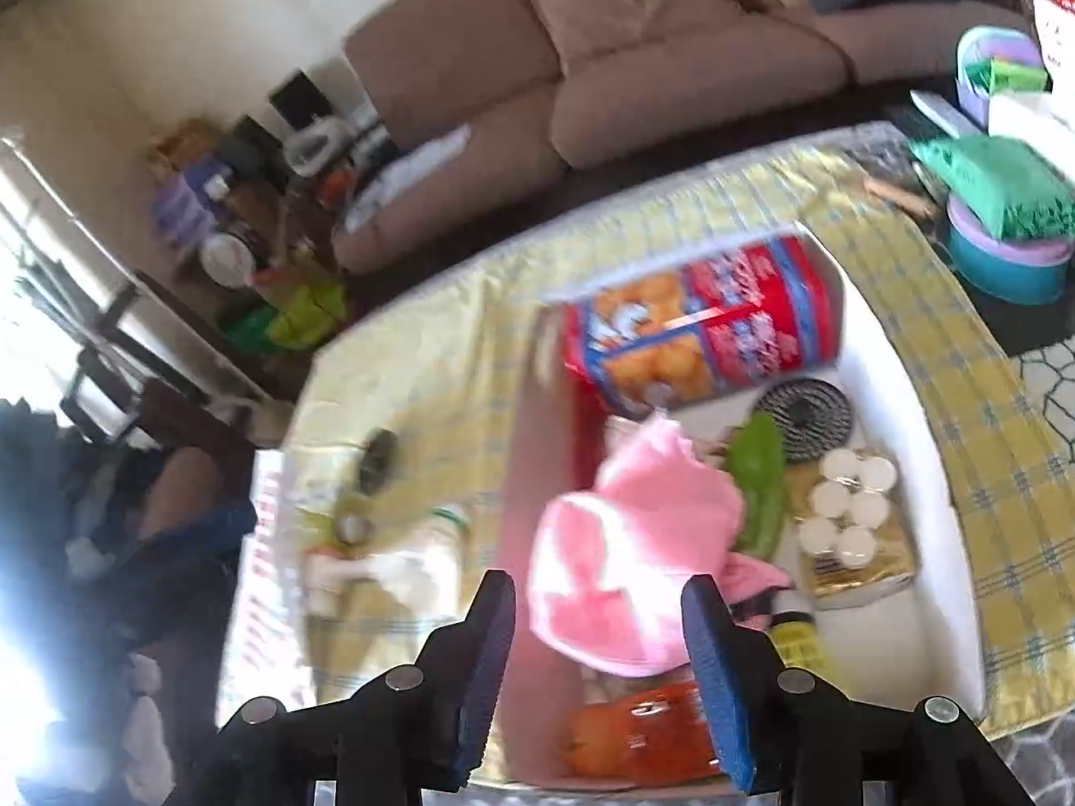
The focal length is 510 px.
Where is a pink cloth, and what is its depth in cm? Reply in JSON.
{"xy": [614, 557], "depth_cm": 22.2}
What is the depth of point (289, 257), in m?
1.220
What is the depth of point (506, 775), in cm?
18.2
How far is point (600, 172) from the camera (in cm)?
91.9
